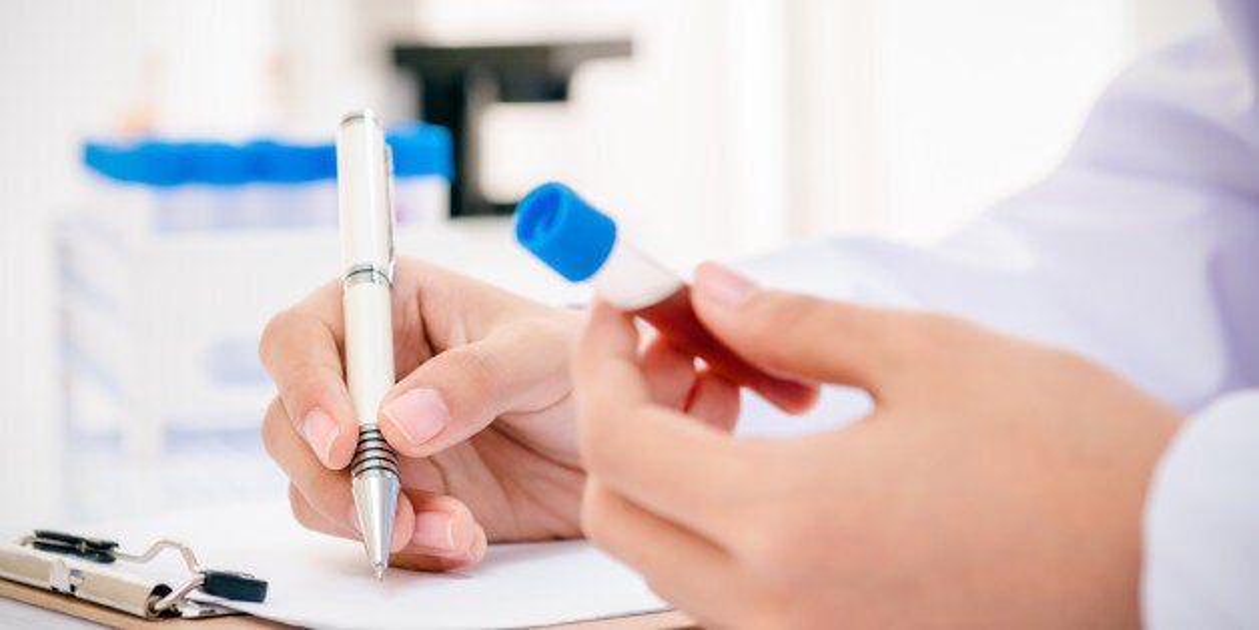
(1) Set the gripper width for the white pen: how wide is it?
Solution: around 1.3 cm
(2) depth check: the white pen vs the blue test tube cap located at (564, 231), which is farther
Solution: the white pen
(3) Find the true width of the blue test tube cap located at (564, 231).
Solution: around 1.6 cm
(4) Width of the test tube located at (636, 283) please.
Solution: around 1.3 cm
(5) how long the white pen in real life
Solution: around 13.8 cm
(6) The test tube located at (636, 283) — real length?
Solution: around 7.8 cm
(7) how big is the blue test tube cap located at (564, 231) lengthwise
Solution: around 2.2 cm
